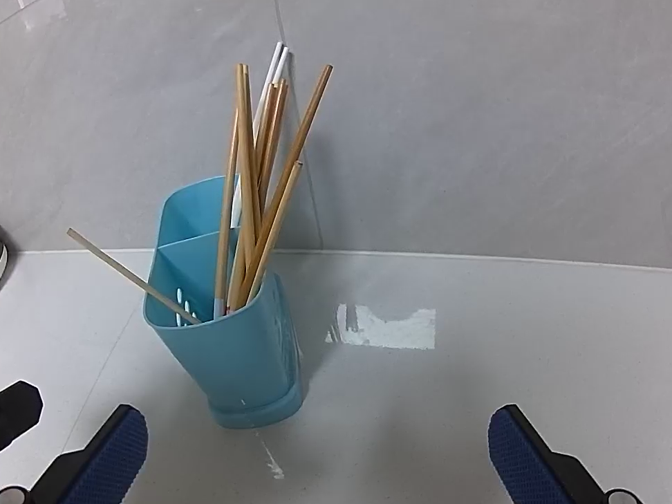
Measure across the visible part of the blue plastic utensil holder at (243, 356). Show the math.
Physical size ≈ 18.9 cm
Edges: (162, 209), (279, 420)
Size in pixels = sqrt((279 - 162)^2 + (420 - 209)^2) = 241 px
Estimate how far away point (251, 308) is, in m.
0.235
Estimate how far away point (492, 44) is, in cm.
25.3
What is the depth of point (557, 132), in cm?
28.9
